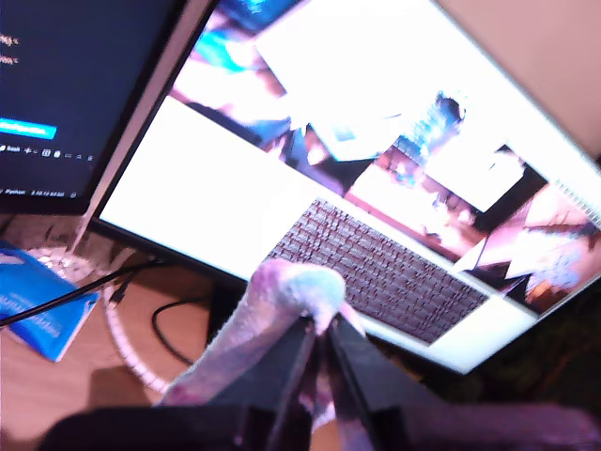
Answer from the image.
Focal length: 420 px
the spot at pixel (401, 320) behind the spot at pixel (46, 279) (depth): 111 millimetres
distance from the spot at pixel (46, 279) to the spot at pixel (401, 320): 395 millimetres
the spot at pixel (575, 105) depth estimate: 390 millimetres
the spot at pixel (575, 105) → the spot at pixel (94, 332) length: 518 millimetres
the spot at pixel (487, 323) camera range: 553 millimetres
